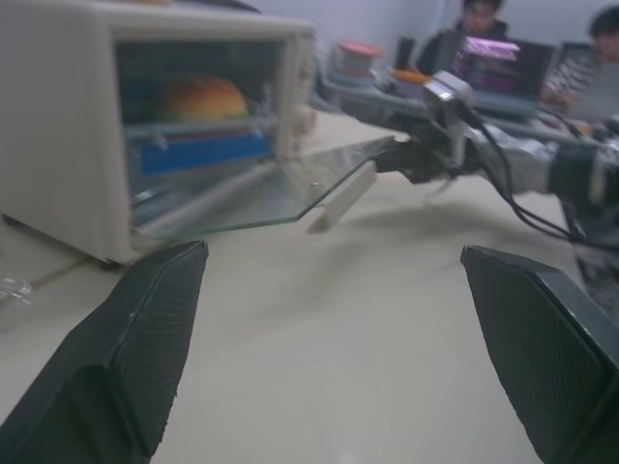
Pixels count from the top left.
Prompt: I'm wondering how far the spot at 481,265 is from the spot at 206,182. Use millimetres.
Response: I get 311 mm.

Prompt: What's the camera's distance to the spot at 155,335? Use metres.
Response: I'd estimate 0.069 m.

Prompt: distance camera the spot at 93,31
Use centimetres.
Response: 20.4 cm from the camera.

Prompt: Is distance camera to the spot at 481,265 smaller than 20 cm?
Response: Yes

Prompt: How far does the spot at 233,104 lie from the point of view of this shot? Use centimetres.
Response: The camera is 37.1 cm from the spot at 233,104.

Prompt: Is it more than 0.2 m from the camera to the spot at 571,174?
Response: Yes

